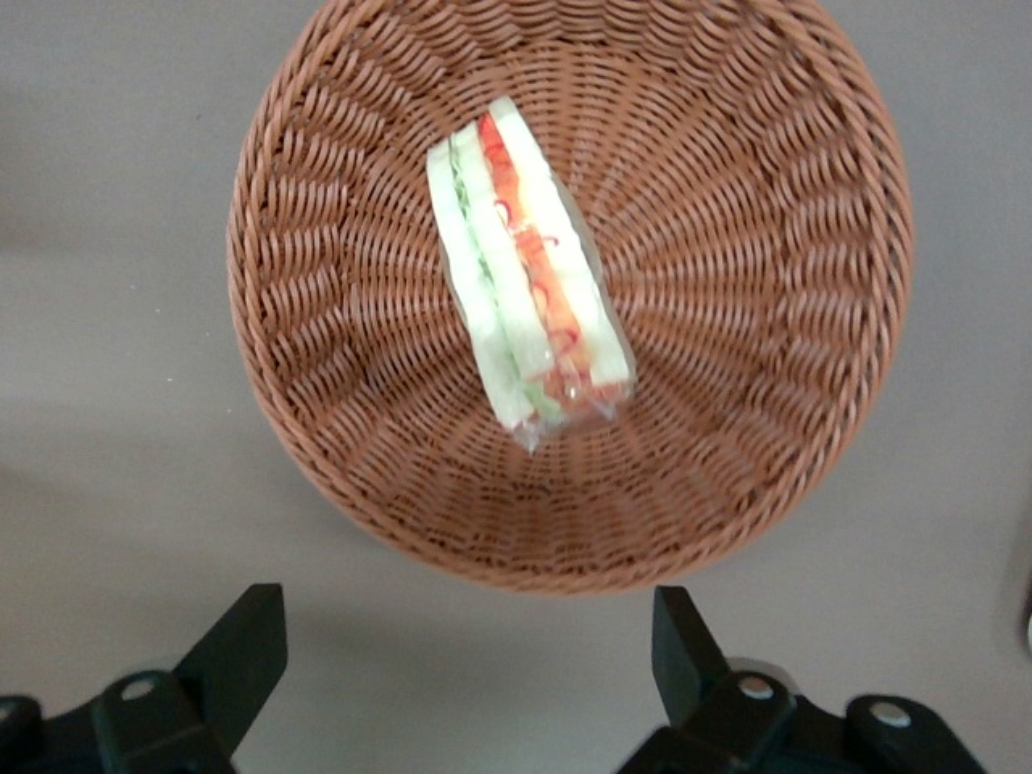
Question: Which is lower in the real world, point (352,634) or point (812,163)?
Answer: It's point (352,634).

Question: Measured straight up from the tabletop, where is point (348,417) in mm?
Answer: It's 28 millimetres up.

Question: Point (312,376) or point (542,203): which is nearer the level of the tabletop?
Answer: Point (312,376) is lower.

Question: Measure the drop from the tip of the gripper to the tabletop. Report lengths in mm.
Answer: The drop is 181 millimetres.

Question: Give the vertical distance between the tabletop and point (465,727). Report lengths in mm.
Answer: It's 0 millimetres up.

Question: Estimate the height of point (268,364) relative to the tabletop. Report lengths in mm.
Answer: Its height is 55 millimetres.

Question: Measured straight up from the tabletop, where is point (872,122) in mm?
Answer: It's 55 millimetres up.

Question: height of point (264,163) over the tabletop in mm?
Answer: It's 56 millimetres up.

